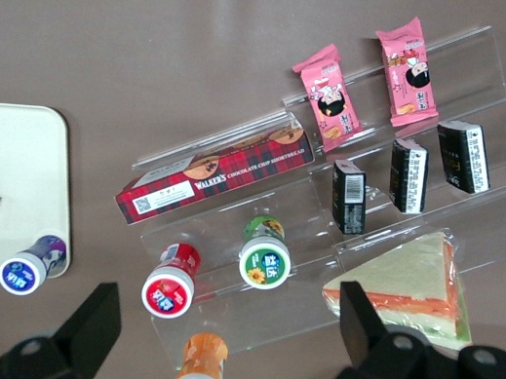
- Along its longest axis, how long is the shortbread box near [215, 174]?
- 9.4 inches.
- The sandwich near [410, 289] or the shortbread box near [215, 174], which one's closer?
- The sandwich.
- the shortbread box near [215, 174], width
- 1.8 inches.
